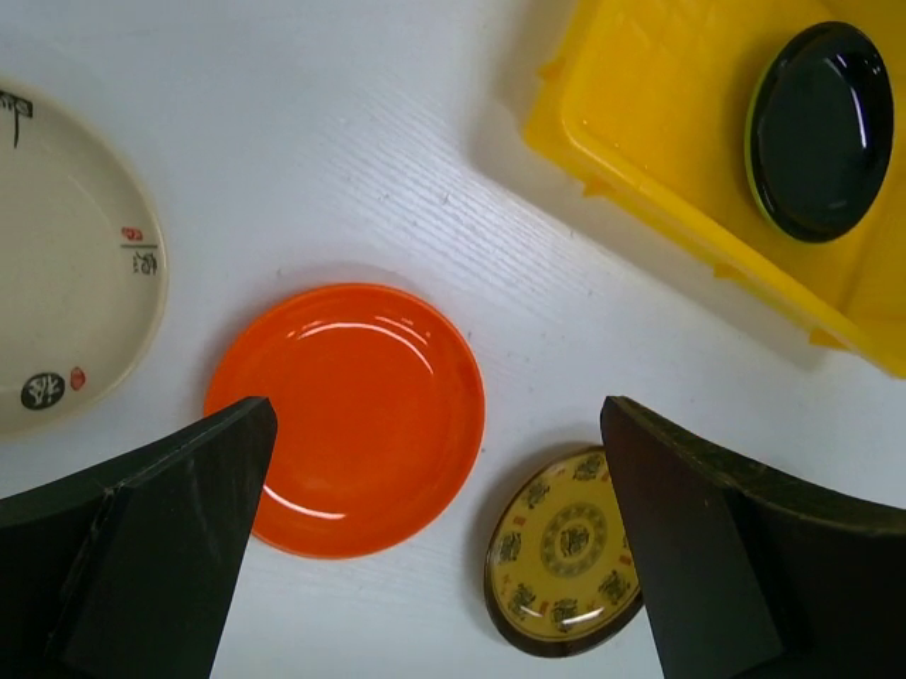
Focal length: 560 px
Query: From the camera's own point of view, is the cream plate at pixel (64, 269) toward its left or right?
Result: left
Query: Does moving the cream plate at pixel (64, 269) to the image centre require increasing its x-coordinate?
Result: yes
